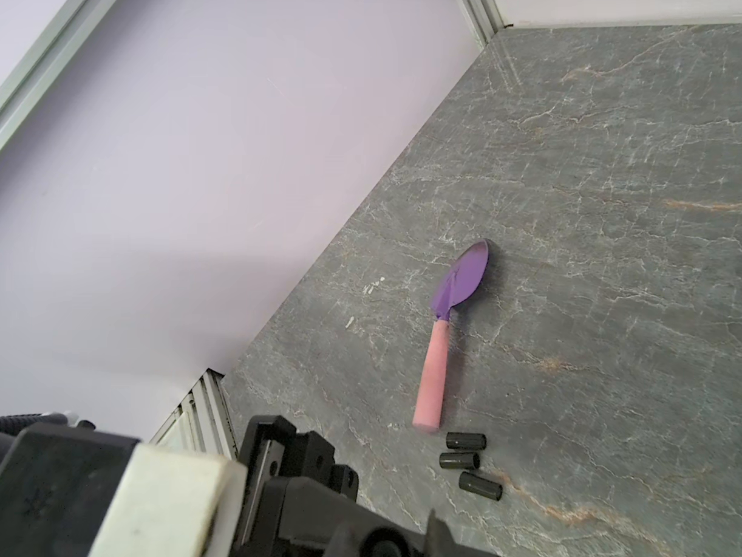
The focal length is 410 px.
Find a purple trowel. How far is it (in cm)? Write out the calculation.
Pixel: (462, 280)
Endpoints: (416, 427), (469, 248)
Size in pixels = √((469 − 416)² + (427 − 248)²) = 187 px
Real size ≈ 19.7 cm
Distance = focal length × real size ÷ size in pixels = 410 × 19.7 ÷ 187 = 43.2 cm
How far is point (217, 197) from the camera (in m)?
0.577
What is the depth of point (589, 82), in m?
0.476
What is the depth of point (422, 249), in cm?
51.9
